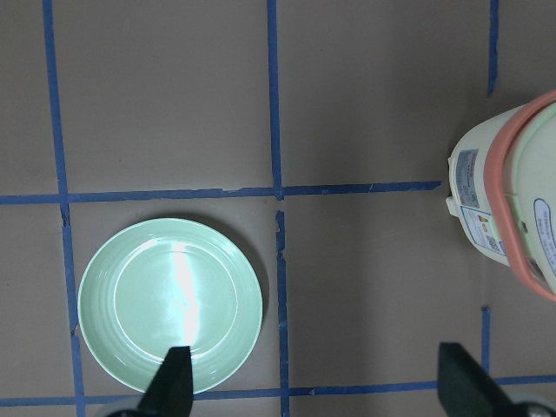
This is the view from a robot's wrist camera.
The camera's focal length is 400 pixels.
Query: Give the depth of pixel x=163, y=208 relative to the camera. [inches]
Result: 18.2 in
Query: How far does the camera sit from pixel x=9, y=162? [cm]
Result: 45.2 cm
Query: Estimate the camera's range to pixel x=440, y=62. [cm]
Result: 45.3 cm
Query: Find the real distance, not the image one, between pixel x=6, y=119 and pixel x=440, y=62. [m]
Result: 0.490 m
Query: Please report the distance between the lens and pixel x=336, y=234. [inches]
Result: 18.5 in
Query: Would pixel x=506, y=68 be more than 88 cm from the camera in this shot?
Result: No
